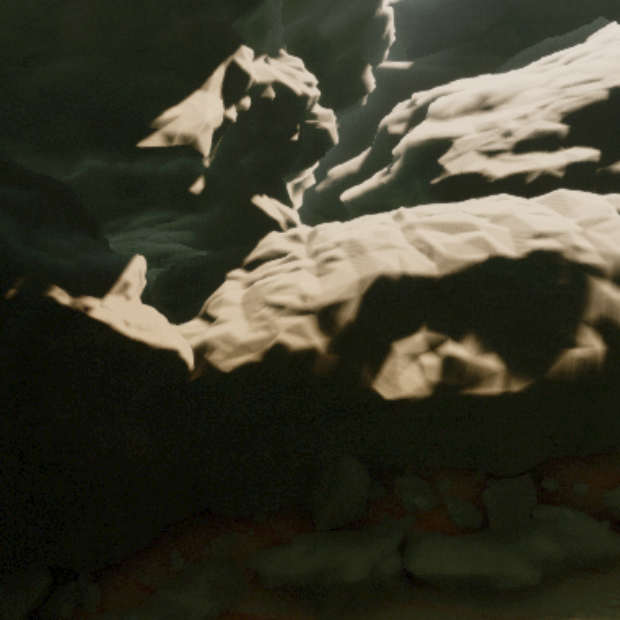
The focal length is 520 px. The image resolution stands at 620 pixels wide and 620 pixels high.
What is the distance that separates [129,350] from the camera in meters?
11.4

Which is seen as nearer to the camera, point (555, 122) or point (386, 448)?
point (386, 448)

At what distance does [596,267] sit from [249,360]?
838 cm

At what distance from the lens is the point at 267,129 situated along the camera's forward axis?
57.8 feet

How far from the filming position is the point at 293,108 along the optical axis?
1788cm

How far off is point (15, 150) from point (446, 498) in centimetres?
1340

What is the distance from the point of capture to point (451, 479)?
12.1m

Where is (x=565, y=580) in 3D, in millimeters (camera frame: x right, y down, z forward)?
(4453, 4668, 9934)

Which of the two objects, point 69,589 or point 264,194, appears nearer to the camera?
point 69,589

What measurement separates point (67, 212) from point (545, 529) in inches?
528

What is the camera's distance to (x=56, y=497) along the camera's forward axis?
11269mm

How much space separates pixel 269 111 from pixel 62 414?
1130 cm

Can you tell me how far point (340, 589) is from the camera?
1052 cm

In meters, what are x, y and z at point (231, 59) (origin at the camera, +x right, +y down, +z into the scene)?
(-2.39, -7.64, 15.01)

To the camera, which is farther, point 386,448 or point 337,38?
point 337,38

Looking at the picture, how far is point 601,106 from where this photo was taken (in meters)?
18.7

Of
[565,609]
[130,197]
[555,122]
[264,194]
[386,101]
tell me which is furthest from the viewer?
[386,101]

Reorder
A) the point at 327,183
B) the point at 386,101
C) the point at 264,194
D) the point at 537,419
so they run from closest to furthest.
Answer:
the point at 537,419 → the point at 264,194 → the point at 327,183 → the point at 386,101

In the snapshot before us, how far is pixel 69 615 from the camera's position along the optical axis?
10943mm

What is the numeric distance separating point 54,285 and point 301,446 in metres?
6.36

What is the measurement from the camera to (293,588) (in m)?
10.8

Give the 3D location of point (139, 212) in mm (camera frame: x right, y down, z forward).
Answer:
(-5055, -2909, 14905)

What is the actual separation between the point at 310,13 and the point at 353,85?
494 cm
